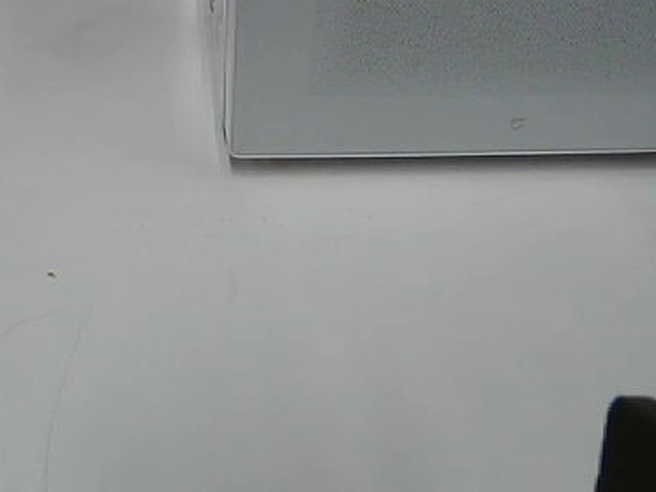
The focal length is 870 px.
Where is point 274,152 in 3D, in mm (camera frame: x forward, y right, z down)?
(536, -33, -58)

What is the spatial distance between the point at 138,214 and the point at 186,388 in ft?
0.43

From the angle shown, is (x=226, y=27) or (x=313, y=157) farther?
(x=313, y=157)

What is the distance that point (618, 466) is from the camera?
0.12 m

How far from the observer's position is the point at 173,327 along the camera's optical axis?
18.06 inches

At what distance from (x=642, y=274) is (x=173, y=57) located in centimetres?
35.0

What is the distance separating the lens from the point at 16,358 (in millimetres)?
435

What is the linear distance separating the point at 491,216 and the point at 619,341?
0.354ft

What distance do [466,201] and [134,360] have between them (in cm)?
22.9

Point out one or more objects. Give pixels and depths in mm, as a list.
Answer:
- microwave door (524,13): 491 mm

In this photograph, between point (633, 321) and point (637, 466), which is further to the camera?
point (633, 321)

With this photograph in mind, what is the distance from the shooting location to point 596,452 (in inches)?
16.86

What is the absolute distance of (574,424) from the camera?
1.438 feet

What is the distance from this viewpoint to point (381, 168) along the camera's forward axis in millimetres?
563

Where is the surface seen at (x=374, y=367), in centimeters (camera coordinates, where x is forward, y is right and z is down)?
(45.1, 2.4, 6.3)

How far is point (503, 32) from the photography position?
499 mm

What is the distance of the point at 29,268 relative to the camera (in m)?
0.48

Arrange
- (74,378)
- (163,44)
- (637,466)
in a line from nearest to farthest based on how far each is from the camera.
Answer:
(637,466) < (74,378) < (163,44)
